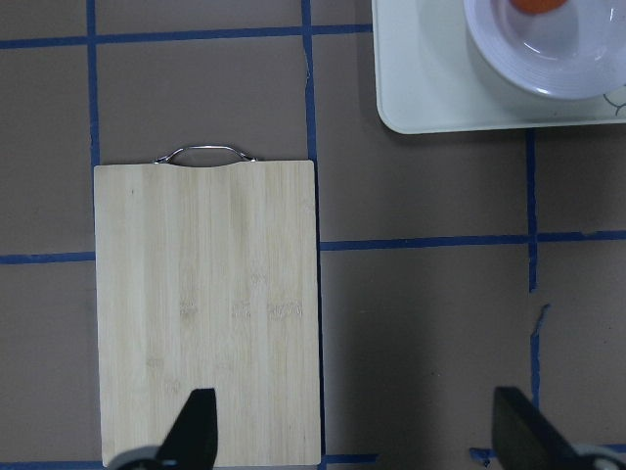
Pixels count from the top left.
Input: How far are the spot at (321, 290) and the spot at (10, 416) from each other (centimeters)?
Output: 38.2 centimeters
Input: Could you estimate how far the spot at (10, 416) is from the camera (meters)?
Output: 0.511 meters
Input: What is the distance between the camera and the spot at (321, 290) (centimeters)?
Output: 50.3 centimeters
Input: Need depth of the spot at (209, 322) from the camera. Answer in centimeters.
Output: 50.1 centimeters
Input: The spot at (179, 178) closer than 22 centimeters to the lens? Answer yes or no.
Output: no
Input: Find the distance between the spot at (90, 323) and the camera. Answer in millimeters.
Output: 507 millimeters
